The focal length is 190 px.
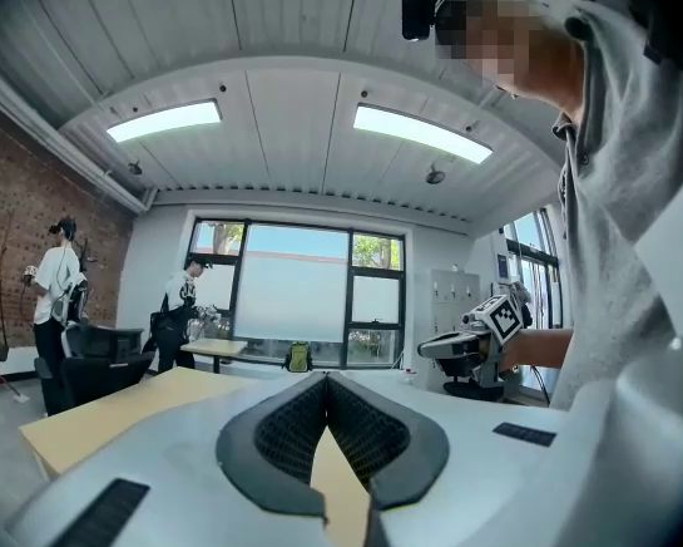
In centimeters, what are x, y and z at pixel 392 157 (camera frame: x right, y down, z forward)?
(57.9, -126.7, 189.5)

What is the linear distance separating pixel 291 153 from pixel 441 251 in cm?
265.5

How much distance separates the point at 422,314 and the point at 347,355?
1.230 metres

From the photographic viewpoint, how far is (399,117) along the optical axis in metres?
1.090

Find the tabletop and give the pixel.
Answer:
(129, 418)

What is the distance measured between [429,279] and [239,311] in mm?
2658

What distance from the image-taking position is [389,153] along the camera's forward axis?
1846 millimetres

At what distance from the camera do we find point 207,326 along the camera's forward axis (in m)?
2.382

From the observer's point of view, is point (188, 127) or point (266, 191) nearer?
point (188, 127)

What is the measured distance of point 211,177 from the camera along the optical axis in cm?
210.9

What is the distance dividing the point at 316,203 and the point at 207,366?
2694mm

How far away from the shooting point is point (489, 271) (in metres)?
3.145

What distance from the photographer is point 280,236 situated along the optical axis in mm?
2859

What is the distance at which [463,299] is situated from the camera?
7.751 feet

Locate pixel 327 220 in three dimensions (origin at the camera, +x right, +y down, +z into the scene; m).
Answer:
(-0.199, -0.805, 2.798)

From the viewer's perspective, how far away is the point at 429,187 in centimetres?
233.9

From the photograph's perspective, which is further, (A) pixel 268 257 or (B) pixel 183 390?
(A) pixel 268 257

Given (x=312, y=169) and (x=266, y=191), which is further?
(x=266, y=191)
